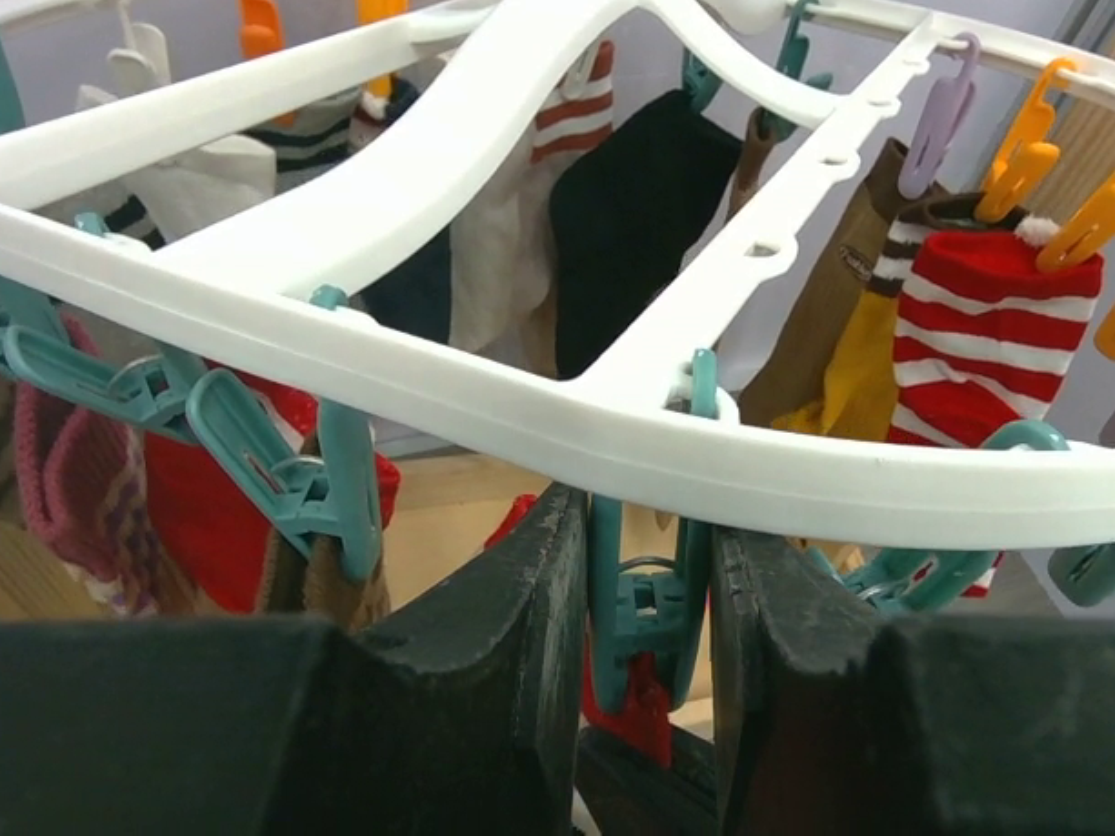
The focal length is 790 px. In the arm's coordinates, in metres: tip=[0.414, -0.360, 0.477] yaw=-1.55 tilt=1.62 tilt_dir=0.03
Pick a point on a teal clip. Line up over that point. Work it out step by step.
Teal clip: pixel (642, 604)
Where the gripper would land: (643, 499)
Offset right in the image ≈ 0.001 m
Offset up in the image ≈ -0.021 m
Image right, in the arm's axes = (cos(yaw), sin(yaw)) = (cos(-1.55), sin(-1.55)) = (0.021, -1.000)
Image up, in the arm's axes = (-sin(yaw), cos(yaw)) = (1.000, 0.021)
Move = offset right × image right + offset up × image up = 0.001 × (0.021, -1.000) + (-0.021) × (1.000, 0.021) = (-0.021, -0.001) m
Target = tip + move = (0.414, -0.360) + (-0.021, -0.001) = (0.393, -0.361) m
Length of the move = √((-0.021)² + (-0.001)²) = 0.021 m
Lined up already (within 0.02 m)? 0.021 ≥ 0.02, so no
